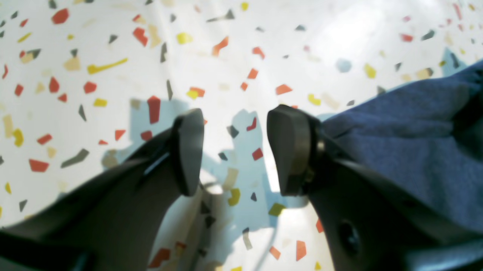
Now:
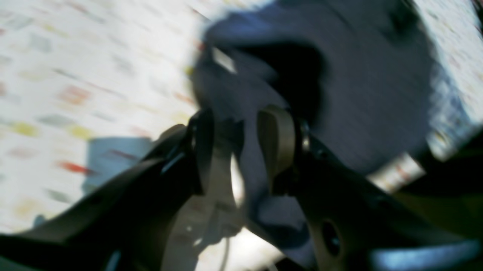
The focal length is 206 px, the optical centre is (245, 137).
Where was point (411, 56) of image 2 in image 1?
out of view
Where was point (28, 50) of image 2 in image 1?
hidden
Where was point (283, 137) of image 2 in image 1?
moved
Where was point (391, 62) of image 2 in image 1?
out of view
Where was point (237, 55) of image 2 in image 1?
hidden
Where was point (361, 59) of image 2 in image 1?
out of view
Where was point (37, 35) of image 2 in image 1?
hidden
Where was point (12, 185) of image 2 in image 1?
out of view
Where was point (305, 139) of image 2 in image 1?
on the gripper
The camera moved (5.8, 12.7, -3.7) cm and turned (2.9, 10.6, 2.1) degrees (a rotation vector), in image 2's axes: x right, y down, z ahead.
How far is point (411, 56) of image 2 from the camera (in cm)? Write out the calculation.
In image 1: out of view, so can't triangulate
Depth ≈ 25.8 cm
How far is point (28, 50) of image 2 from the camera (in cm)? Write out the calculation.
In image 1: hidden, so can't triangulate
Depth ≈ 15.9 cm
